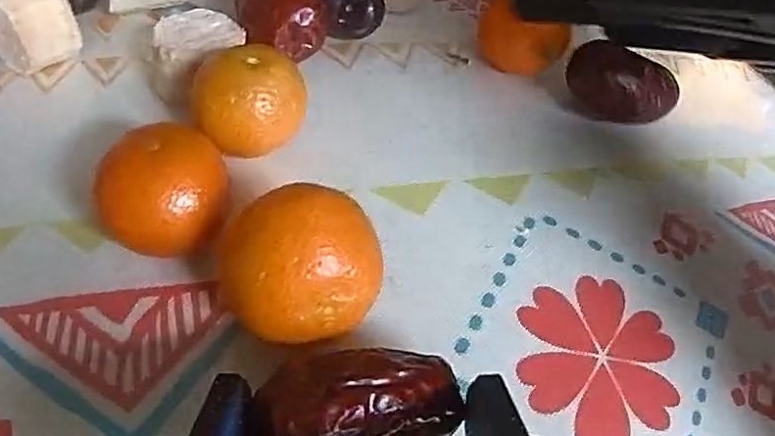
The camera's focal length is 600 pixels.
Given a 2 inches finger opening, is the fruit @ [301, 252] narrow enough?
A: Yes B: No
A: Yes

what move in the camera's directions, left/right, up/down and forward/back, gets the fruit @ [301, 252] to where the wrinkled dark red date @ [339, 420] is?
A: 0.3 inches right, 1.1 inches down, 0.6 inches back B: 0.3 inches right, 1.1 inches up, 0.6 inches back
A: 0.3 inches right, 1.1 inches down, 0.6 inches back

